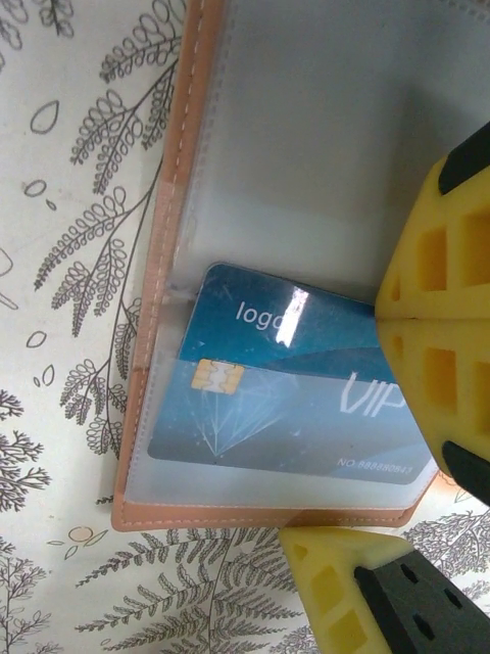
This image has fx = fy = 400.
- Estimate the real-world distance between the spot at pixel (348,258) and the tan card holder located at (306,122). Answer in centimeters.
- 3.0cm.
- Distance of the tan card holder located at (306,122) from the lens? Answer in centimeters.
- 7.6cm.
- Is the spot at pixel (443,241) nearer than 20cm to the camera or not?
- Yes.
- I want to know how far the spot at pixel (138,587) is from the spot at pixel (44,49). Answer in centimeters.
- 16.3cm.
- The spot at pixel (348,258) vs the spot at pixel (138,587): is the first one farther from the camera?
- No.
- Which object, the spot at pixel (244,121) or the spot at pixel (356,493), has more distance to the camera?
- The spot at pixel (356,493).
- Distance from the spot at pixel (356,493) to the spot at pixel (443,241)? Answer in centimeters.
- 9.2cm.
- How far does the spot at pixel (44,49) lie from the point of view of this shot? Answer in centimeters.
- 6.8cm.
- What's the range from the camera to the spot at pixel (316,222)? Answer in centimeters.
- 8.6cm.
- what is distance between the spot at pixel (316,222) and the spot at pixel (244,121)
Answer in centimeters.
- 2.5cm.
